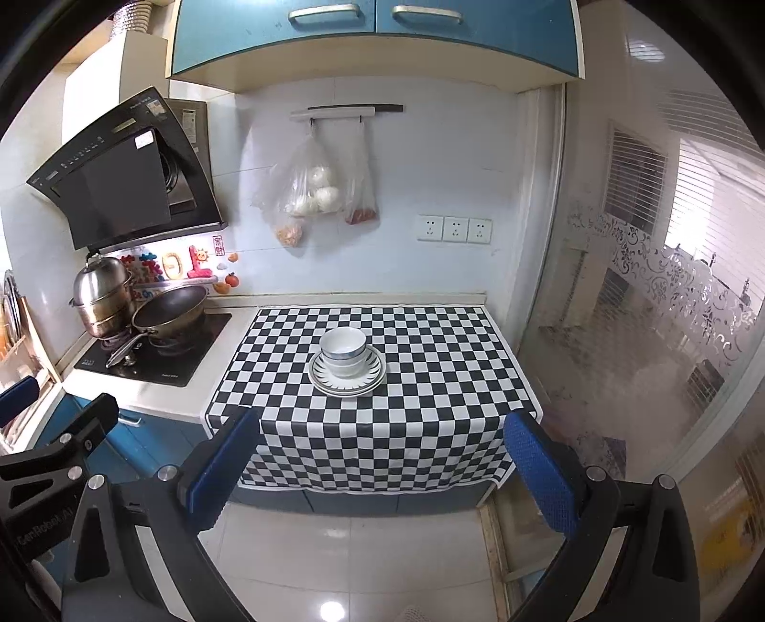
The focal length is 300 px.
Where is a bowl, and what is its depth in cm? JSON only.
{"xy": [341, 344], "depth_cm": 71.5}
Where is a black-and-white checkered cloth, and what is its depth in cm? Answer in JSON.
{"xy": [429, 428], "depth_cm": 65.9}
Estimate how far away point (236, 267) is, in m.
1.021
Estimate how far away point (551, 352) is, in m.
0.811
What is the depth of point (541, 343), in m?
0.870
